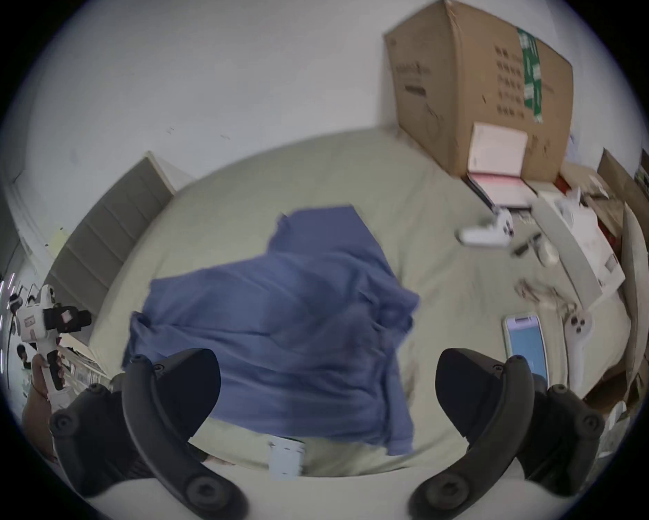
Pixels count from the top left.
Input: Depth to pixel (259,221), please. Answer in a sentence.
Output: The depth of pixel (259,221) is 48.1 cm.
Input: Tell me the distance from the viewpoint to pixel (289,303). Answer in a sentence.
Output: The camera's distance to pixel (289,303) comes out to 29.9 cm.
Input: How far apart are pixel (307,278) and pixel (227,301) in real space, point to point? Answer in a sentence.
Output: A straight line from pixel (307,278) to pixel (227,301) would be 16.0 cm long.
